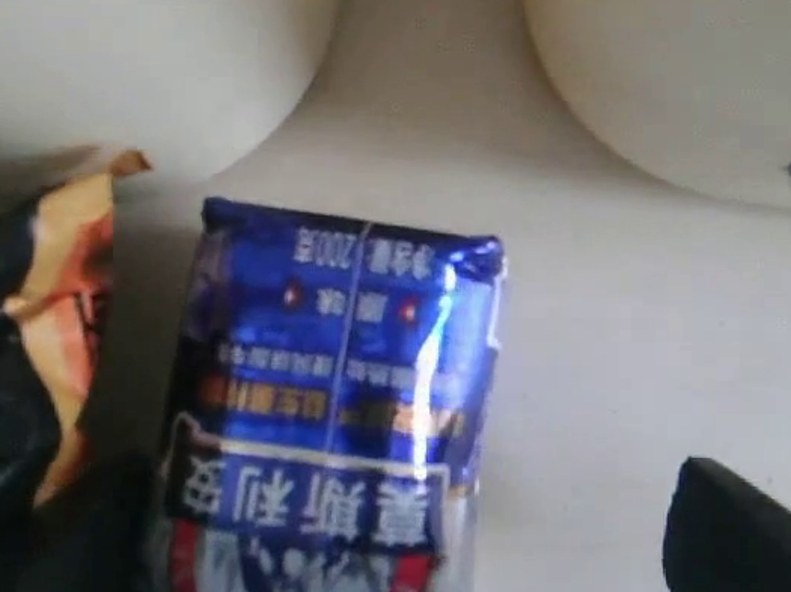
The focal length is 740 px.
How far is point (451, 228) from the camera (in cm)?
14.9
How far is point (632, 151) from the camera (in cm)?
13.6
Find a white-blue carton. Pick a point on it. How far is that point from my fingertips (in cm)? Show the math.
Where the fingertips would meet: at (418, 506), depth ≈ 12.0 cm
White-blue carton: at (329, 372), depth ≈ 9.6 cm
Ahead = object depth - fingertip depth = 9.6 - 12.0 = -2.4 cm
Right of the fingertips ≈ -1.2 cm
Down from the fingertips ≈ -2.4 cm
Straight-line distance = √(ahead² + right² + down²) = √((-2.4)² + (-1.2)² + (-2.4)²) = 3.6 cm
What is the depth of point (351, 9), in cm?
15.4
